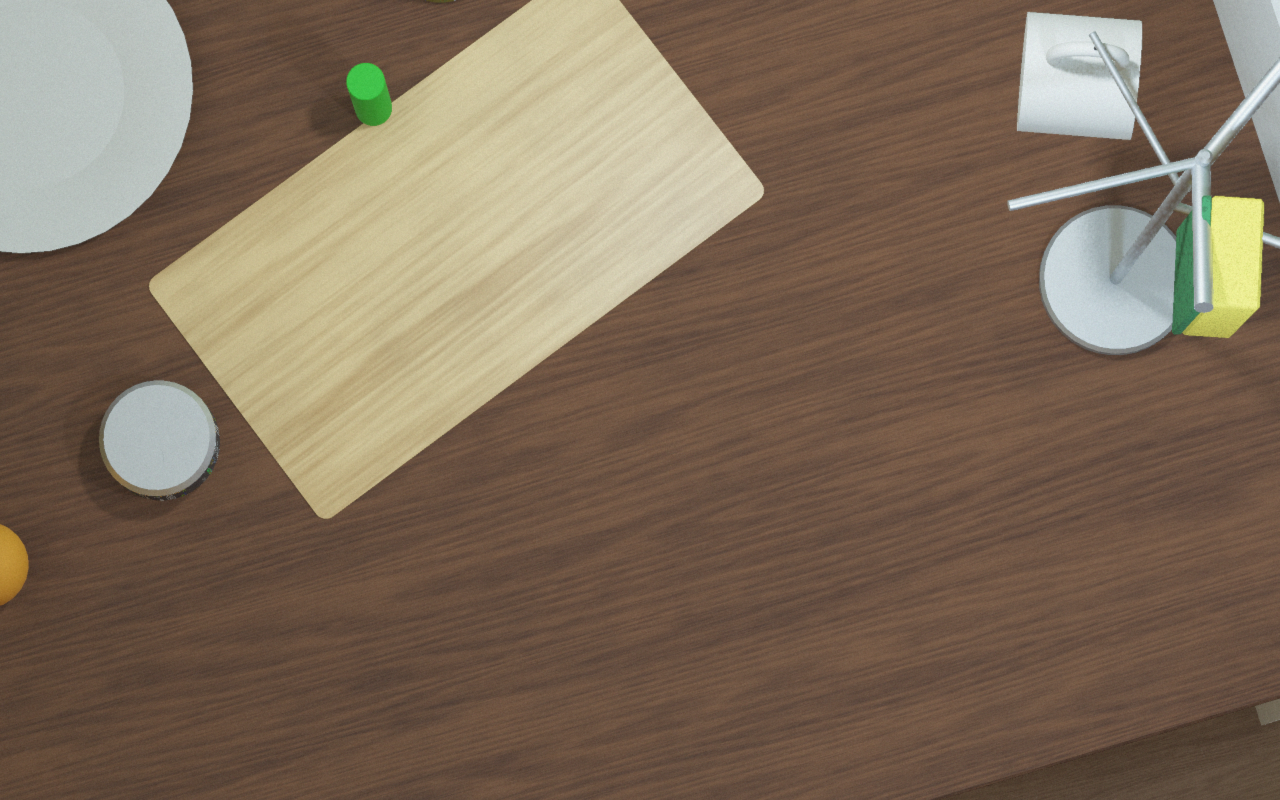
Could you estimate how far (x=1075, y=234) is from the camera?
2617 mm

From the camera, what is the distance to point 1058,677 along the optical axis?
2.58 meters

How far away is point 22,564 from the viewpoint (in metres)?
2.55

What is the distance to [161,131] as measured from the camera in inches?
103.45

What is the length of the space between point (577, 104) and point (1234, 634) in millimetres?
623

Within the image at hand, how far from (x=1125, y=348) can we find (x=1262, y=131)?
0.19 metres

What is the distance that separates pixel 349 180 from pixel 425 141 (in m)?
0.06

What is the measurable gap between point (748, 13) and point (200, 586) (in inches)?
23.25

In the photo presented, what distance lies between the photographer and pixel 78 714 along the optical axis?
8.449ft

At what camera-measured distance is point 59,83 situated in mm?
2642

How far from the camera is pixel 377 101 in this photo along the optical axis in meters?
2.57

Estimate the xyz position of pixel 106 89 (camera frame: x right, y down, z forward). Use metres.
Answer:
(-0.398, -0.232, 2.642)

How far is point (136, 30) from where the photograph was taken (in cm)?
264.2

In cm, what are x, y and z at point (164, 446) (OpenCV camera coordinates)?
(-34.5, 3.4, 257.0)
